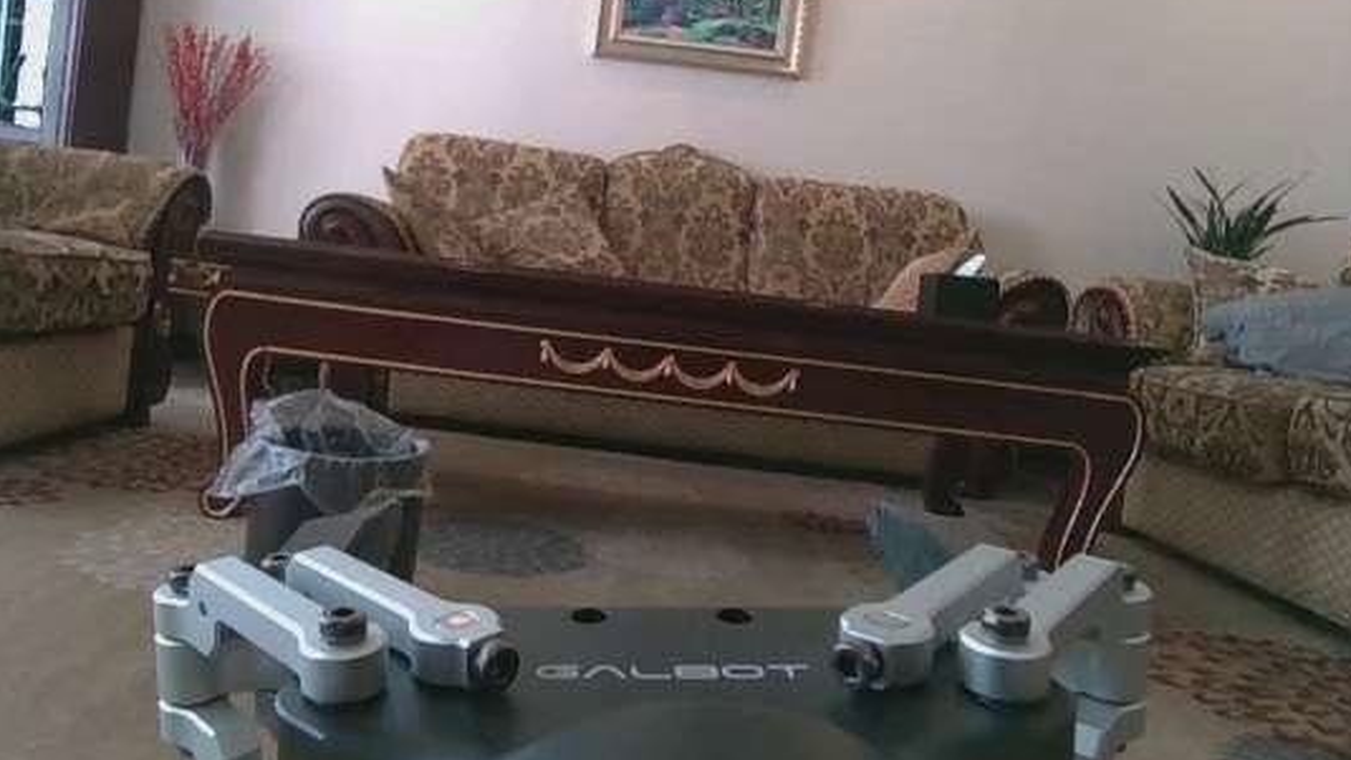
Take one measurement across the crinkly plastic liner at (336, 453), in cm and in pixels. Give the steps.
Real size: about 22.0 cm
Opposite edges: (245, 440), (425, 466)
Apparent size = sqrt((425 - 245)^2 + (466 - 440)^2) = 182 px
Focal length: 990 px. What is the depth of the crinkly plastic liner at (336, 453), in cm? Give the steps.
Distance from the camera = focal length * real size / apparent size = 990 * 22.0 / 182 = 119.7 cm
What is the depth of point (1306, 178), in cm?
375.5
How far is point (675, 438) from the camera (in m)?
2.928
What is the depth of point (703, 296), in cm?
169.2
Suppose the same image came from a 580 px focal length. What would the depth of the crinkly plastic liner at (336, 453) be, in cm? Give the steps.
Distance from the camera = focal length * real size / apparent size = 580 * 22.0 / 182 = 70.1 cm
